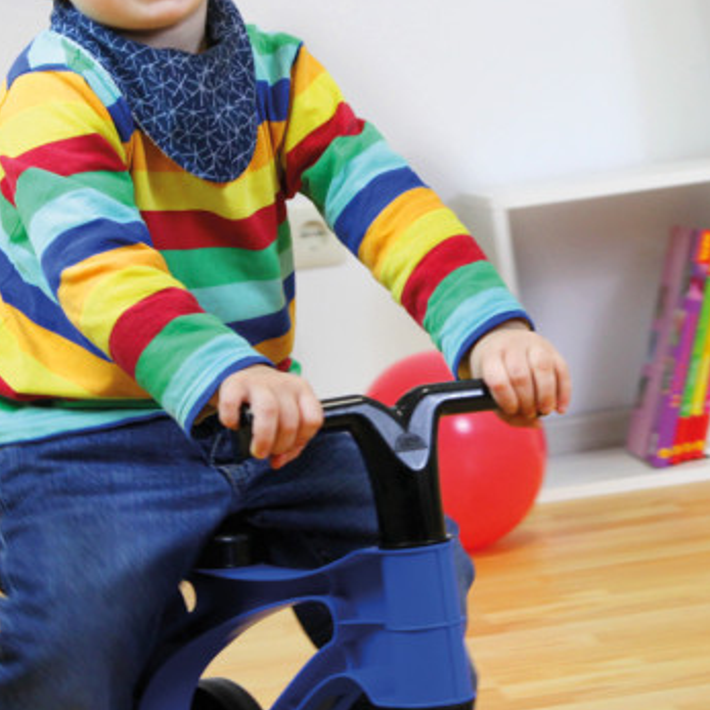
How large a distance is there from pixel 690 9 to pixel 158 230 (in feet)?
5.89

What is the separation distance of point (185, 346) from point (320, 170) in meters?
0.27

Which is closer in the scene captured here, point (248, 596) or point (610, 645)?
point (248, 596)

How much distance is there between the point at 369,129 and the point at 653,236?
65.1 inches

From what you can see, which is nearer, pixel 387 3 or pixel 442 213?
pixel 442 213

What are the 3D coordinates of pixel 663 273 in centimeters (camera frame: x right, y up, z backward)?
(48, 13, -299)

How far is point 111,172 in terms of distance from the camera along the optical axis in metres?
1.29

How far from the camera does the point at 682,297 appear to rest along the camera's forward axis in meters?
2.84

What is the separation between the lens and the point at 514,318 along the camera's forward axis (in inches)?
50.4

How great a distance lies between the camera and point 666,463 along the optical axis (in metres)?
2.83

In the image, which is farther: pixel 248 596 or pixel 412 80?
pixel 412 80

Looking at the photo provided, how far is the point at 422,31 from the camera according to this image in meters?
2.94

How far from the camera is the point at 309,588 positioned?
4.21 feet

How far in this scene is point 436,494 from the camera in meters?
1.22

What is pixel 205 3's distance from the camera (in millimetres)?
1410

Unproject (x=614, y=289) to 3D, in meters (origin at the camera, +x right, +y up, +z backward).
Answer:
(0.41, 0.10, -3.02)

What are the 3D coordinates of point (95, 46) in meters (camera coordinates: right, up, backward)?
(-0.18, 0.22, -1.36)

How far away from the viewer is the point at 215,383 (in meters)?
1.17

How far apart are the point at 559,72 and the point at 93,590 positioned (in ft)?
6.10

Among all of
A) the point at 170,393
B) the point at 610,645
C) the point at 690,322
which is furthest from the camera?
the point at 690,322

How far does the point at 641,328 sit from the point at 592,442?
0.65ft

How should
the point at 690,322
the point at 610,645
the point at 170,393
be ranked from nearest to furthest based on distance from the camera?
the point at 170,393 < the point at 610,645 < the point at 690,322

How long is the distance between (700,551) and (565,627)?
12.8 inches
